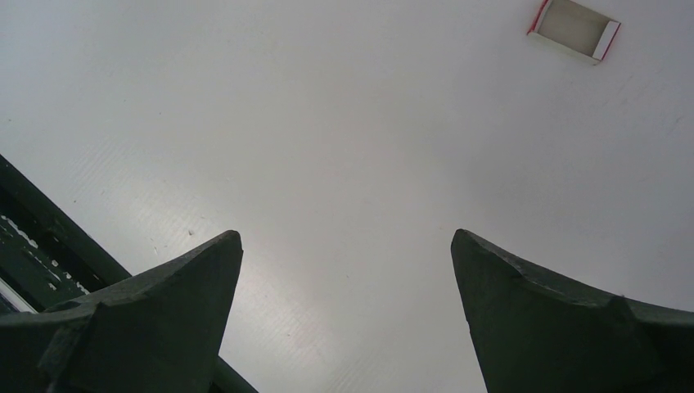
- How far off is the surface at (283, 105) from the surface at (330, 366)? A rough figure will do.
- 25cm
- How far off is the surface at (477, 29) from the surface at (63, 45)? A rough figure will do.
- 40cm
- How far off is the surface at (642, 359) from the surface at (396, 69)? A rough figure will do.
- 30cm
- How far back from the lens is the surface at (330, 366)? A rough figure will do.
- 32cm
